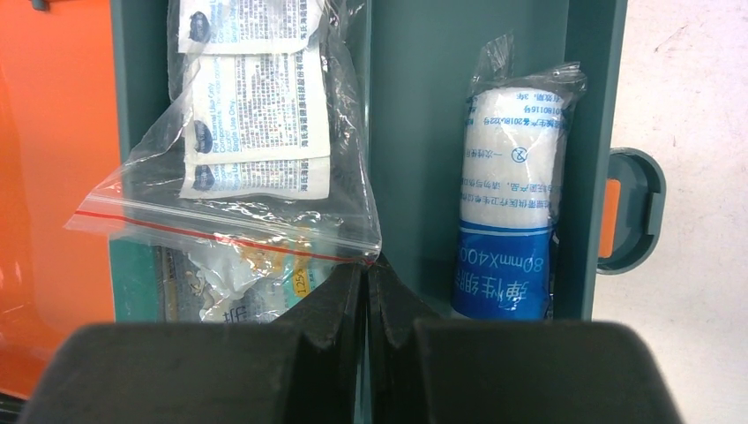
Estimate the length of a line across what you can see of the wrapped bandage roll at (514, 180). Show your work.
Actual span ~ 3.2 cm
Edges: (462, 173), (561, 188)
Span in pixels = sqrt((561 - 462)**2 + (188 - 173)**2) = 100 px
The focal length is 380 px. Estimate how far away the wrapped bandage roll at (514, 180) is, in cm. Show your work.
Distance from the camera = focal length * actual span / span in pixels = 380 * 3.2 / 100 = 12.2 cm
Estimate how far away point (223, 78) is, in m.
0.118
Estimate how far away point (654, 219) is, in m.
0.141
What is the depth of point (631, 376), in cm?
3.1
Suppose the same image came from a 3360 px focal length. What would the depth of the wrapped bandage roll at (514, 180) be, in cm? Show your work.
Distance from the camera = focal length * actual span / span in pixels = 3360 * 3.2 / 100 = 107.5 cm
